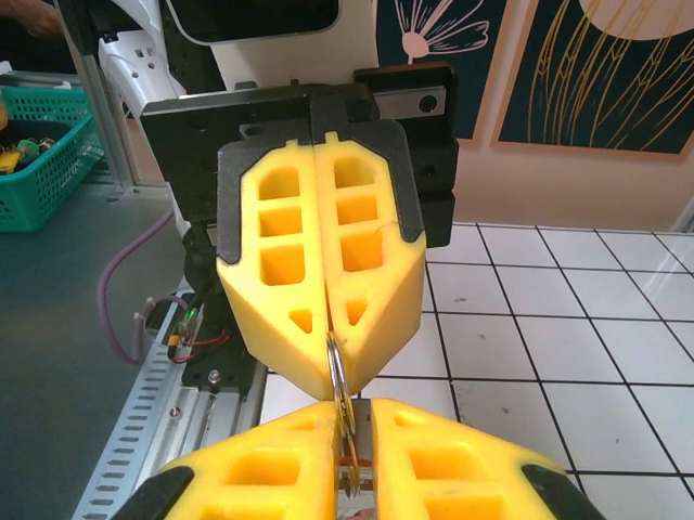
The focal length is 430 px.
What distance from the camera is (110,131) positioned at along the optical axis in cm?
66.5

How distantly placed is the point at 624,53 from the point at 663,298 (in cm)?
35.4

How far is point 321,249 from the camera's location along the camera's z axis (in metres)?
0.10

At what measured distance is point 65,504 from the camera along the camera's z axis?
35.1 cm

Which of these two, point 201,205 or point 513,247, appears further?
point 513,247

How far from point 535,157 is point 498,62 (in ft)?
0.57

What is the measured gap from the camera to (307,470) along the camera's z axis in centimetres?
6.4

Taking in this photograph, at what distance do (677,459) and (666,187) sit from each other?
52.5 cm

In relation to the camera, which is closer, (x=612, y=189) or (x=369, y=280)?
(x=369, y=280)

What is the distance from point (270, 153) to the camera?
0.384ft

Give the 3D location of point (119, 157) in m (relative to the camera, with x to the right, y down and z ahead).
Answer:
(-0.370, -0.174, 0.693)

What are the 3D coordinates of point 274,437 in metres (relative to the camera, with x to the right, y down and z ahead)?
(-0.012, 0.030, 0.073)

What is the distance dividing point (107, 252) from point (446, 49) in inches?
22.02

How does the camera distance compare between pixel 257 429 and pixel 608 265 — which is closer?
pixel 257 429

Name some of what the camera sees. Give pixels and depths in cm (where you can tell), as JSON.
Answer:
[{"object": "keyring", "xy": [338, 373]}, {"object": "green basket", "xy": [43, 152], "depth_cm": 60.0}]

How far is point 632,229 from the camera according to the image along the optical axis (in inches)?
31.22

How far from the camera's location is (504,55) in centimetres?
61.5

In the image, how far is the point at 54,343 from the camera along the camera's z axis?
472mm
